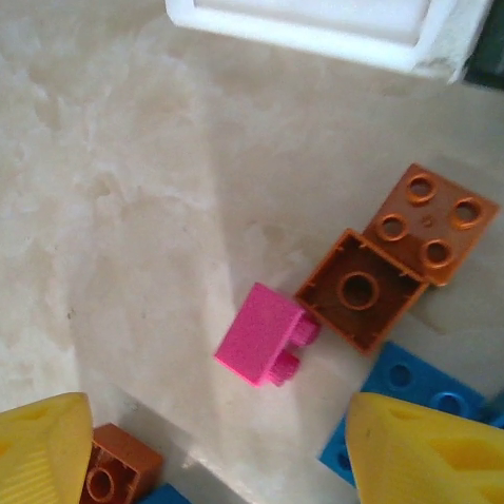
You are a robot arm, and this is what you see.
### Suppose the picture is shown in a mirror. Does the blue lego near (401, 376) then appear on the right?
no

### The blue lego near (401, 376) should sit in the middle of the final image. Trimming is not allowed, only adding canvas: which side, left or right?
right

